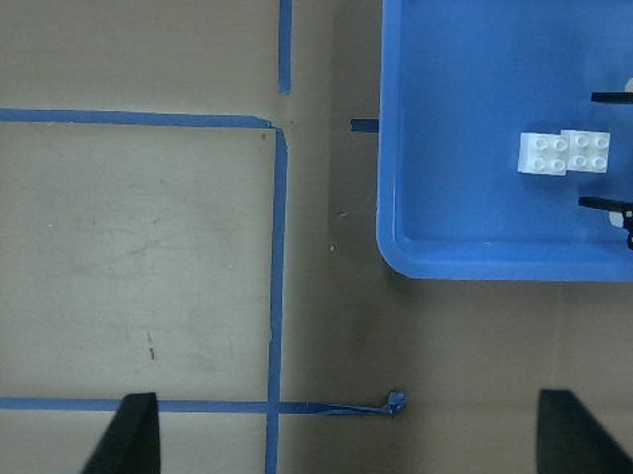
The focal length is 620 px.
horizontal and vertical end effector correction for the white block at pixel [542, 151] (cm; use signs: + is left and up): (-17.5, 3.8)
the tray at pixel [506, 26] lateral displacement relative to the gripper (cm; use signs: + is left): -15.0
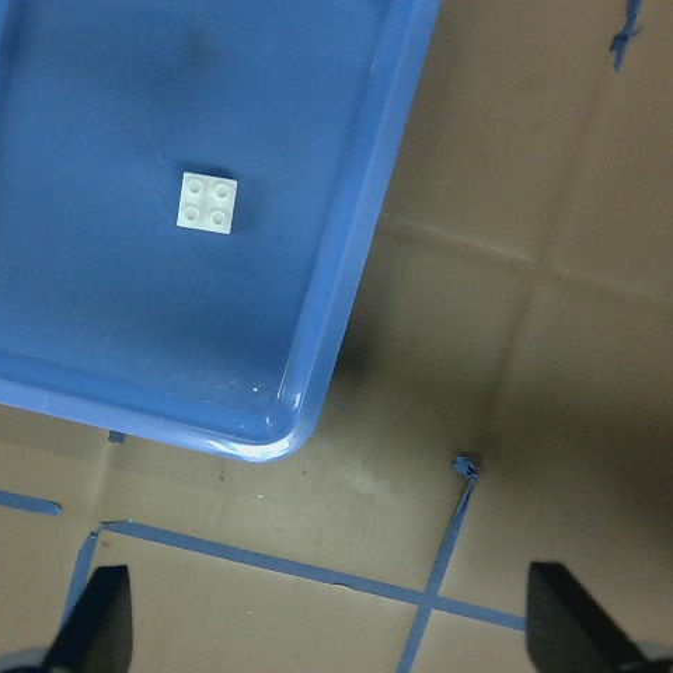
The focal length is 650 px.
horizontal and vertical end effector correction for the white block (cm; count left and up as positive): (5.7, 11.6)
